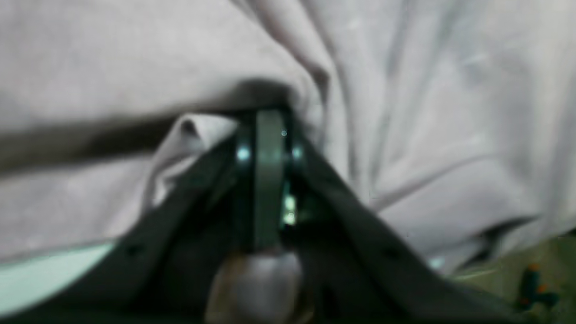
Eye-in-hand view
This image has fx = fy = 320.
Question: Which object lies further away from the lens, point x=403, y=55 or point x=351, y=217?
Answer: Point x=403, y=55 sits farther back.

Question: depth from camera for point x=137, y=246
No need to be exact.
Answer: Approximately 61 mm.

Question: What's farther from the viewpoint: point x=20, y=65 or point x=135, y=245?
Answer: It's point x=20, y=65.

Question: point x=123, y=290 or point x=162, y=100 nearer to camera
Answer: Point x=123, y=290 is closer to the camera.

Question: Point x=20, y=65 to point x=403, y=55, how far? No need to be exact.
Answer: Roughly 151 mm.

